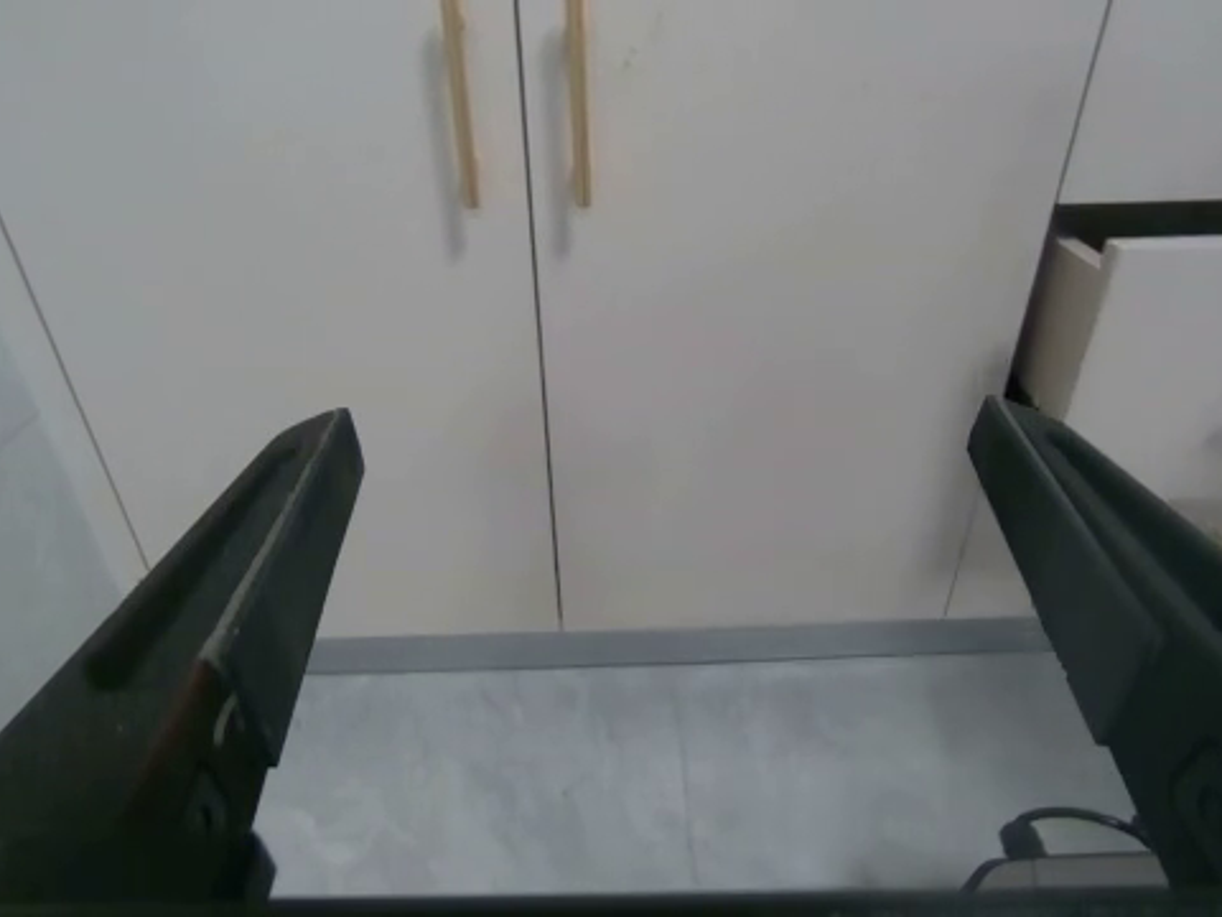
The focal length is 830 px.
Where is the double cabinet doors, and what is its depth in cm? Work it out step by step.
Pixel: (306, 304)
Opposite edges: (44, 318), (1022, 318)
Span in the image = 1022 - 44 = 978 px
True span ≈ 76.4 cm
Distance from the camera = focal length * true span / span in the image = 830 * 76.4 / 978 = 64.8 cm
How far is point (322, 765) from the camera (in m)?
0.871
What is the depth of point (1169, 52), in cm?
54.9
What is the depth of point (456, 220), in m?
0.599
